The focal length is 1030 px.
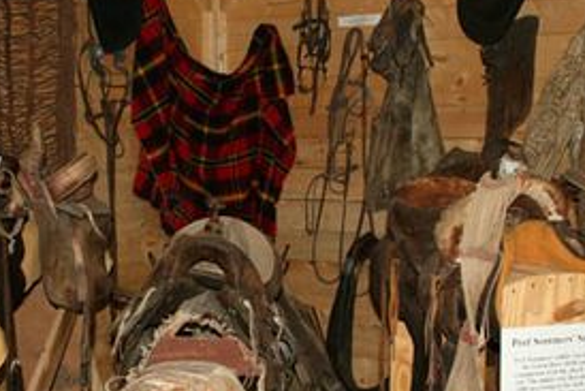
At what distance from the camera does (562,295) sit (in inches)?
101

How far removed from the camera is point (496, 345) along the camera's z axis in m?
3.19

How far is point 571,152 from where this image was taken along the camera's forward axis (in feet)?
12.8

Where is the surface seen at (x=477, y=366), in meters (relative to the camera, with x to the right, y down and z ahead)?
(0.46, 0.43, 2.56)

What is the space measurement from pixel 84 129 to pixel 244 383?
7.09 ft

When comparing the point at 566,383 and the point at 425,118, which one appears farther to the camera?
the point at 425,118

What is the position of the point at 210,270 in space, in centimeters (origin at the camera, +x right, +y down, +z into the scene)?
(-28, 26, 356)

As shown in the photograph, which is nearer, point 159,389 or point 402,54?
point 159,389

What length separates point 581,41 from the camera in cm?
399

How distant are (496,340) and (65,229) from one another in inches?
51.2

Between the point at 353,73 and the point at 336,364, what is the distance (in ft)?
4.39

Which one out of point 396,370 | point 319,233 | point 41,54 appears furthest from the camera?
point 319,233

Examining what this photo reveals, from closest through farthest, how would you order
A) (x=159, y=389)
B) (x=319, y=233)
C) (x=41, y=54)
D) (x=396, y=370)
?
(x=159, y=389) < (x=396, y=370) < (x=41, y=54) < (x=319, y=233)

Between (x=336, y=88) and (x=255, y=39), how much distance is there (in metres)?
0.48

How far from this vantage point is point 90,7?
4504 mm

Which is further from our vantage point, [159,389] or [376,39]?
[376,39]

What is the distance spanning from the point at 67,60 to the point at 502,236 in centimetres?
238

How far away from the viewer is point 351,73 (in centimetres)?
481

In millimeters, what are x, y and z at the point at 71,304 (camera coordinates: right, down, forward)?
(-641, 316, 2989)

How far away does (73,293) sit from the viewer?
299cm

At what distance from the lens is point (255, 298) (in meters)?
2.91

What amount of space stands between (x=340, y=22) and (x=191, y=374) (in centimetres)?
276

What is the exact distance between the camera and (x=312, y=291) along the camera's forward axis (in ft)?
16.6
